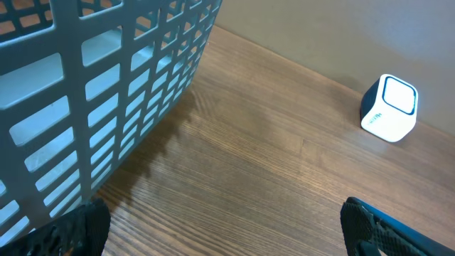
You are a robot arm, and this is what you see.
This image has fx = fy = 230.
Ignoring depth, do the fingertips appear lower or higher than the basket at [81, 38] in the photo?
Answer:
lower
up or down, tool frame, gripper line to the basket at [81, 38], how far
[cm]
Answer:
6.4 centimetres up
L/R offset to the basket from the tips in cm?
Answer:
5.9 centimetres left
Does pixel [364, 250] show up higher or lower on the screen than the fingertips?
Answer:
lower
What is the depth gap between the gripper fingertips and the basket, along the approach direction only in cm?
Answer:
2.9 centimetres
